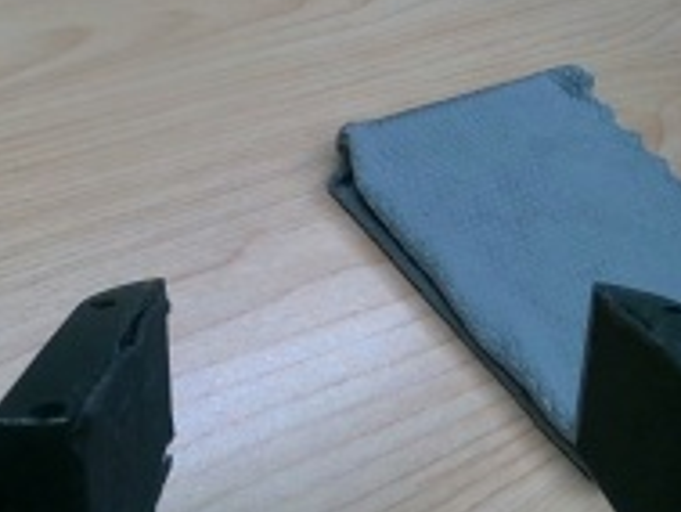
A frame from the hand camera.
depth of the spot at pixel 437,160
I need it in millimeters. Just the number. 236
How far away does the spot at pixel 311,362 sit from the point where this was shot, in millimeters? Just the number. 182
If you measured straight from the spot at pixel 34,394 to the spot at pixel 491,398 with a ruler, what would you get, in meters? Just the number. 0.139
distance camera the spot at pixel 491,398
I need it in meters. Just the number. 0.192
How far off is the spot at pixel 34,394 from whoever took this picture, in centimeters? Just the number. 7.1
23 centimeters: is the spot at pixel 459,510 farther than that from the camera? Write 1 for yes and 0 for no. 0
